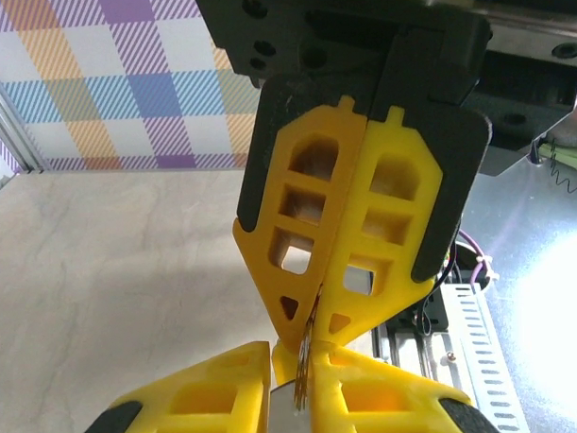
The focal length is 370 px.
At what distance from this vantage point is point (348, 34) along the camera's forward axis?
0.292 feet

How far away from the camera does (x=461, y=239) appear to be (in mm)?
524

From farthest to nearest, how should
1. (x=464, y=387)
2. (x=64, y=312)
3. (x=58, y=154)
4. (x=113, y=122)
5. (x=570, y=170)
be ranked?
(x=58, y=154), (x=113, y=122), (x=570, y=170), (x=64, y=312), (x=464, y=387)

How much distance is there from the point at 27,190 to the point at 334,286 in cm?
83.0

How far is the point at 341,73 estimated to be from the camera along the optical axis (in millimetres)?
87

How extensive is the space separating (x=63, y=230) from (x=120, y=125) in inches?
10.28

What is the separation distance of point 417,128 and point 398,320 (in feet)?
1.290

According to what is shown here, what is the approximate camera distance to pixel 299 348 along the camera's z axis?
0.093 m

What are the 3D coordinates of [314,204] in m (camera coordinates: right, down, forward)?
(0.007, -0.003, 0.092)

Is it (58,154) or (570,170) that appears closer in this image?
(570,170)

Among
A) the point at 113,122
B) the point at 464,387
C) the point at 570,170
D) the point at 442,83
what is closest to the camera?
the point at 442,83

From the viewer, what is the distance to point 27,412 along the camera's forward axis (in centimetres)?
39.4

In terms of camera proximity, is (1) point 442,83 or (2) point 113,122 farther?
(2) point 113,122

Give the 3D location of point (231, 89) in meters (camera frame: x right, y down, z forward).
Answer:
(-0.106, -0.239, 0.698)

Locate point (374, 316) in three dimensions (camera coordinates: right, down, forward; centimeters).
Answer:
(2.1, 2.4, 8.9)

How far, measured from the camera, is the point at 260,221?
0.298ft

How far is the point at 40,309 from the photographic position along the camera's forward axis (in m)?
0.497

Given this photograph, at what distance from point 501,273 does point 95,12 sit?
2.474ft

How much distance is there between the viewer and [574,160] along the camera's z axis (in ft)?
2.038

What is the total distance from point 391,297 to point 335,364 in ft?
0.071

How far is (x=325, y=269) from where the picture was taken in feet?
0.293

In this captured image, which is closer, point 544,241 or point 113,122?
point 544,241

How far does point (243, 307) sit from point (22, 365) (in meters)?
0.273
